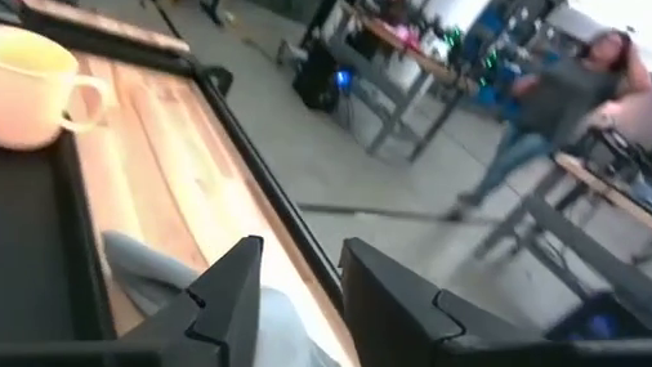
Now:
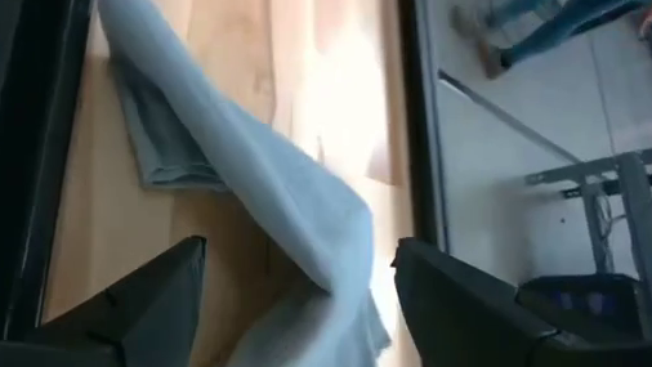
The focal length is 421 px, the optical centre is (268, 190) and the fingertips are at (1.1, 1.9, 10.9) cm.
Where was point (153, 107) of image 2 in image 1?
[146, 284]
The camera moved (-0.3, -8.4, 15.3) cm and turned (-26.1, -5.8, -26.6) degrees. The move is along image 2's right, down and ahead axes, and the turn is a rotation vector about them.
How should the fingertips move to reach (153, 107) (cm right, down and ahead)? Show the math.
Match in image 1: (146, 284)
Lens distortion: small
With the camera's turn undone = (146, 284) rotated by (26.1, 5.8, 26.6) degrees = (203, 40)
Parallax in y = 40 - 107 = -67 px
Pixels from centre = 40 - 190 = -150 px
Depth = (focal length * move down - pixels from centre * move ahead) / parallax = (421 * (-8.4) - (-150) * 15.3) / (-67) = (-3536.4 - (-2295)) / (-67) = -1241.4 / (-67) = 18.5 cm
Right of the camera = (x - centre x) * depth / focal length = (153 - 268) * 18.5 / 421 = -5.1 cm
Down from the camera = (y - centre y) * depth / focal length = (107 - 190) * 18.5 / 421 = -3.6 cm
Offset = (right, down, depth) - fingertips = (-5.1, -3.6, 18.5) - (1.1, 1.9, 10.9) = (-6.2, -5.5, 7.6) cm
Is that point where the fingertips would close? no
